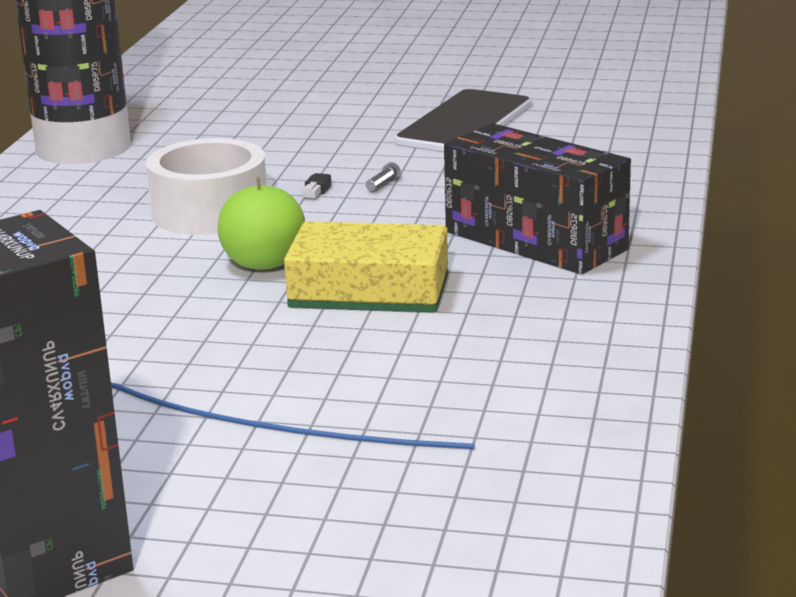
Check: the sponge near (x=367, y=267) nearer than 48 cm to camera?
1: Yes 2: No
2: No
I'm wondering how far the sponge near (x=367, y=267) is from the phone near (x=462, y=117).
1: 194.6 cm 2: 18.9 cm 3: 41.2 cm 4: 89.5 cm
3: 41.2 cm
How far away does the phone near (x=462, y=117) sit from the point where this was shot?
1: 45.8 cm 2: 155.7 cm 3: 287.1 cm 4: 84.4 cm
2: 155.7 cm
which one is more distant the spot at (x=386, y=256) or the spot at (x=15, y=431)
1: the spot at (x=15, y=431) 2: the spot at (x=386, y=256)
2: the spot at (x=386, y=256)
